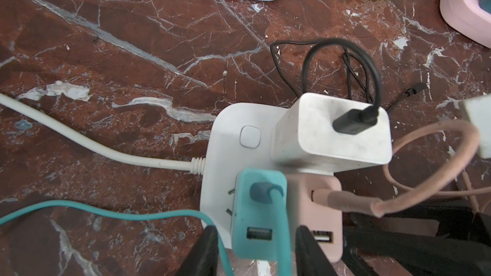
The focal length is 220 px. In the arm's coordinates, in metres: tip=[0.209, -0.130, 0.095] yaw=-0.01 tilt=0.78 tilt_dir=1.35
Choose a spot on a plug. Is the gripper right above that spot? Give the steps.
Plug: pixel (255, 215)
Spot straight below the gripper: (248, 234)
Offset right in the image ≈ 0.003 m
Offset up in the image ≈ 0.009 m
Image right, in the arm's axes = (cos(yaw), sin(yaw)) = (cos(-0.01), sin(-0.01)) = (1.000, -0.010)
Image up, in the arm's axes = (-sin(yaw), cos(yaw)) = (0.010, 1.000)
Move = offset right * image right + offset up * image up = 0.003 * (1.000, -0.010) + 0.009 * (0.010, 1.000) = (0.003, 0.009) m
Goal = tip + move = (0.209, -0.130) + (0.003, 0.009) = (0.212, -0.121) m
Length of the move = sqrt(0.003^2 + 0.009^2) = 0.009 m
Lined up (within 0.02 m)? 0.009 < 0.02, so yes
